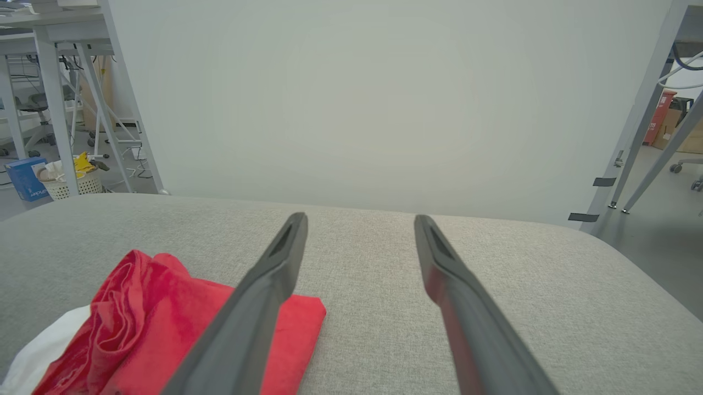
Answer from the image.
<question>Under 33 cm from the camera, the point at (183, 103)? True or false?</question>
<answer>false</answer>
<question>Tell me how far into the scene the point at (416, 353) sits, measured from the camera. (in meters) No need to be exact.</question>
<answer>0.23 m</answer>
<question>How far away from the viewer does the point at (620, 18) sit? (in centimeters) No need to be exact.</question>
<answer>45 cm</answer>
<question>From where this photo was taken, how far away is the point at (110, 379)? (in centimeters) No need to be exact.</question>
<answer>17 cm</answer>
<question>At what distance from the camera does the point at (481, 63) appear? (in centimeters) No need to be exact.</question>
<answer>53 cm</answer>
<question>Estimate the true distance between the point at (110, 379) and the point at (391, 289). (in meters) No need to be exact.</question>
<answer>0.24 m</answer>
